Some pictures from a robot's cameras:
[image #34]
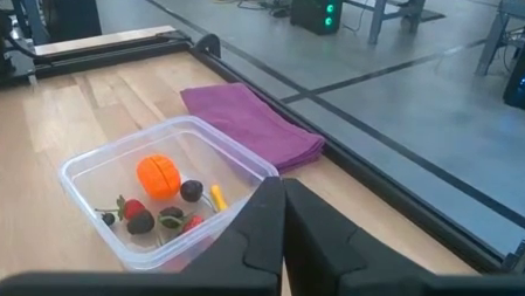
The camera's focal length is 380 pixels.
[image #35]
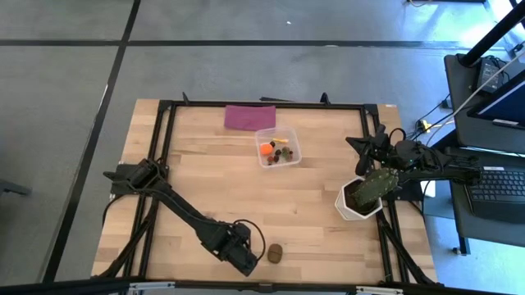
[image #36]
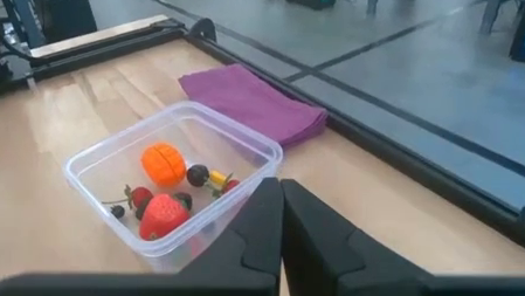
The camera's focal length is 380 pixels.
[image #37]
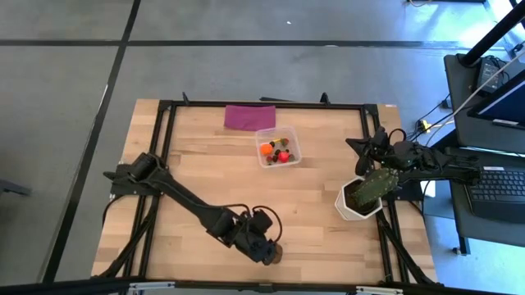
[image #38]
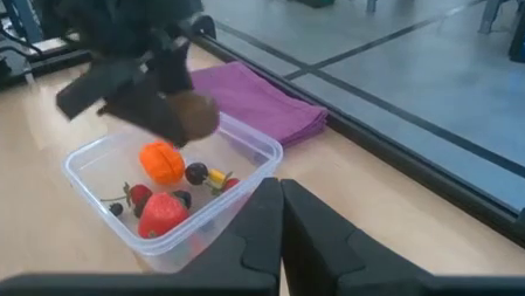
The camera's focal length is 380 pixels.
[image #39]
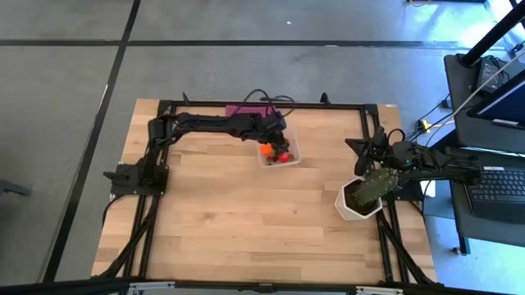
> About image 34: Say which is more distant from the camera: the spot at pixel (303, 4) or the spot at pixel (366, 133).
The spot at pixel (303, 4)
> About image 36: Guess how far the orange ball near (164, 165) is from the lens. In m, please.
0.41 metres
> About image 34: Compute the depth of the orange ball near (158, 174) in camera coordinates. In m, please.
0.41 metres
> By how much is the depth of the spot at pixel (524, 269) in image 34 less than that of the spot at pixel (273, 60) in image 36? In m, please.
2.33 metres
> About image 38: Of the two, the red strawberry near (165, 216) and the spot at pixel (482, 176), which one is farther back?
The spot at pixel (482, 176)
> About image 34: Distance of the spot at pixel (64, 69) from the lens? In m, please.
0.70 metres
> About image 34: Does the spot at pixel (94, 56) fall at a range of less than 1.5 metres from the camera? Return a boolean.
True
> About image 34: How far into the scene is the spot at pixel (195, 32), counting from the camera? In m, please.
3.47 metres
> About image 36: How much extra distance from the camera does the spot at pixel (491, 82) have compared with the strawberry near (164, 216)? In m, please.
1.96 metres
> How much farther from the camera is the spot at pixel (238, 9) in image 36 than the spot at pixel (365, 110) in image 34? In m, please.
1.19 metres
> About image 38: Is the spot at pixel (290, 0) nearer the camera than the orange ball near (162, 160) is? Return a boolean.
False
